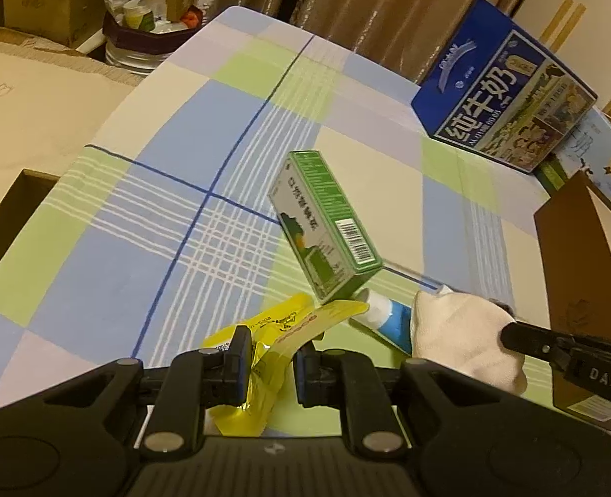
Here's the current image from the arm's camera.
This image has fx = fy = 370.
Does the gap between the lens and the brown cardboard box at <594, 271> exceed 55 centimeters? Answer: no
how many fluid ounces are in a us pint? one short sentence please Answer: there are 16 us fluid ounces in a us pint.
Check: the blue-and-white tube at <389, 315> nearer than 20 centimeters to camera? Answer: no
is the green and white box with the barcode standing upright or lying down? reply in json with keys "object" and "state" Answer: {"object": "green and white box", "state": "lying down"}
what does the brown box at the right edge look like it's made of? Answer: cardboard
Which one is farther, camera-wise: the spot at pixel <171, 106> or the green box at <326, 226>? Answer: It would be the spot at pixel <171, 106>.
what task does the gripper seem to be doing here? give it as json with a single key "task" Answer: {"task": "handling a yellow wrapper at the table"}
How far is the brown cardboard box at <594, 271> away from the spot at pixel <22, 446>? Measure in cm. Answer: I get 52.9 centimeters.
